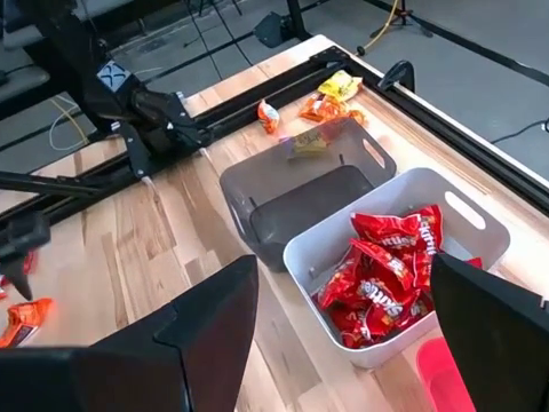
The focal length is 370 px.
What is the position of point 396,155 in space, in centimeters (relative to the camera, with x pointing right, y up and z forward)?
(18.1, 7.5, 53.6)

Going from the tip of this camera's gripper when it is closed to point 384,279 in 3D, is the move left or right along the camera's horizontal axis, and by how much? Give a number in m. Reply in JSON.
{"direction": "right", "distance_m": 0.086}

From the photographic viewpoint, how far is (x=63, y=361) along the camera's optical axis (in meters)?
0.037

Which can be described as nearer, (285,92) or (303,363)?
(303,363)

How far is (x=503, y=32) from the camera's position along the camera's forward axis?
2.097 metres

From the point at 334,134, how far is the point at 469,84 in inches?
68.98

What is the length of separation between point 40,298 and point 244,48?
258.3 centimetres

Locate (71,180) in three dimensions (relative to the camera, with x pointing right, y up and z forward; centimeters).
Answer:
(-32.2, 4.1, 63.1)

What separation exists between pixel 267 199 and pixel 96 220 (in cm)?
28.9

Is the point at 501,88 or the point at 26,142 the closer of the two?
the point at 501,88

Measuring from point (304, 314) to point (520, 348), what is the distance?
37.2 cm

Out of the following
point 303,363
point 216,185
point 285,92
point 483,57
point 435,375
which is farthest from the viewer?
point 483,57

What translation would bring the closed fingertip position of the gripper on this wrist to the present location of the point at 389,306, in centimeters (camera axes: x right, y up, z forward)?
(8.7, -7.6, 23.6)

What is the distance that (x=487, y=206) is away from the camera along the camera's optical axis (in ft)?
1.436

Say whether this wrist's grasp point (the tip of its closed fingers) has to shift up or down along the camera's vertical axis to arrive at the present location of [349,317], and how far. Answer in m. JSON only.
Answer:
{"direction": "down", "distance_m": 0.094}

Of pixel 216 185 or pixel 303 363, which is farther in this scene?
pixel 216 185

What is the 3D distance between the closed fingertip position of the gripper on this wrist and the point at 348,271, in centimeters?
28.2

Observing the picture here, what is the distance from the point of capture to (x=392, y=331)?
1.151 feet

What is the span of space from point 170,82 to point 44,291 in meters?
2.443

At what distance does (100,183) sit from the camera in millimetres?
653

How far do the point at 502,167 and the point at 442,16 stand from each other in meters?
2.444

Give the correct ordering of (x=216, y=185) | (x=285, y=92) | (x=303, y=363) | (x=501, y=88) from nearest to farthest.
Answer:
(x=303, y=363), (x=216, y=185), (x=285, y=92), (x=501, y=88)

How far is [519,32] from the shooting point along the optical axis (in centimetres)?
205.2

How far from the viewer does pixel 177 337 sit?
0.207 feet

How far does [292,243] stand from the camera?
1.274ft

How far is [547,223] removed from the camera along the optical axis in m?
0.400

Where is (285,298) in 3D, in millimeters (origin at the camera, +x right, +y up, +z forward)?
(14, -109, 443)
